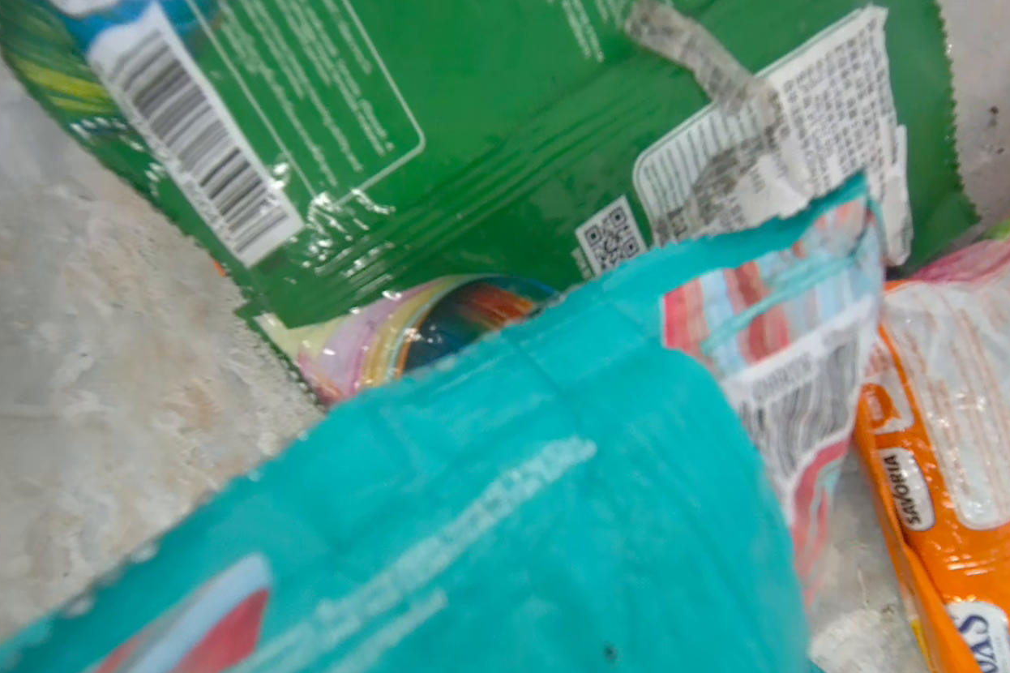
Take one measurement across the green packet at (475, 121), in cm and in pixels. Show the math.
Actual size ≈ 18.7 cm
Edge pixels: (57, 121), (952, 121)
Apparent size = 952 − 57 = 895 px
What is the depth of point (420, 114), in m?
0.090
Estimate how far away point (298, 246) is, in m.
0.095
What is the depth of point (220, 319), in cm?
13.0
